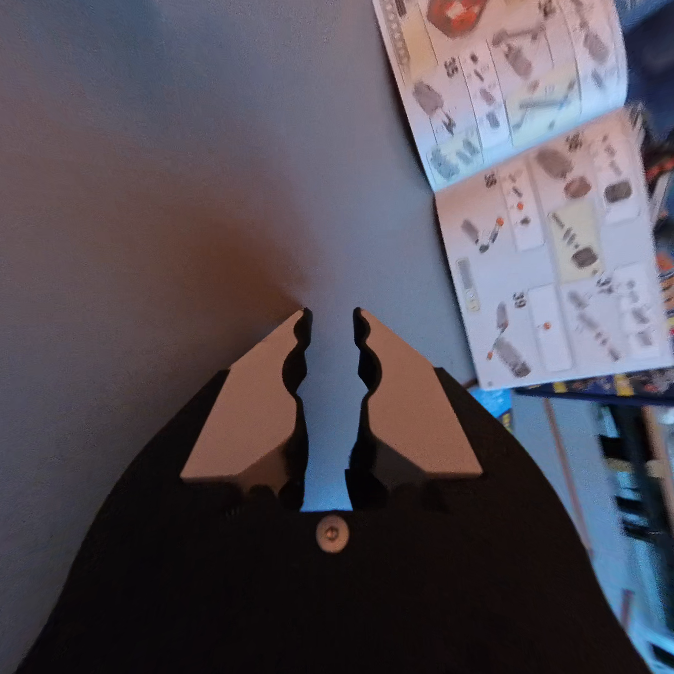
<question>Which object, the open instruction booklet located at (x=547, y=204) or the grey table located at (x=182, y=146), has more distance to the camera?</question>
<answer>open instruction booklet</answer>
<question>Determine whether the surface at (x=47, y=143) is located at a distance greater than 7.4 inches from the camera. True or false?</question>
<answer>False</answer>
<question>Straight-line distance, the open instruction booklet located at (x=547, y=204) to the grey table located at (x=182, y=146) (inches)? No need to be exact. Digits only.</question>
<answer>9</answer>
